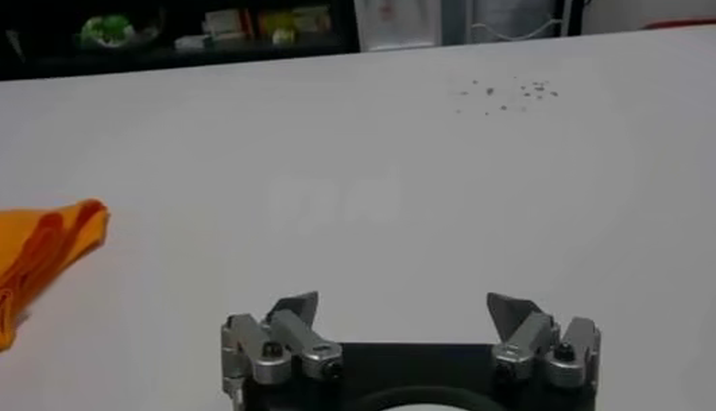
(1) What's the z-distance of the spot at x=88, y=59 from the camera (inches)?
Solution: 73.1 inches
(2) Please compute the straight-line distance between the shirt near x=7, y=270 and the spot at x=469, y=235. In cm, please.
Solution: 34.5 centimetres
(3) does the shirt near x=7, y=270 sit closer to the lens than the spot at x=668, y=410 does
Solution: no
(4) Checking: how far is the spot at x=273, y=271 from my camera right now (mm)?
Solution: 326 millimetres
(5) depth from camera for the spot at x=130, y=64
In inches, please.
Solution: 71.9 inches
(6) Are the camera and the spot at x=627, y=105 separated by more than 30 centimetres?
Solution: yes
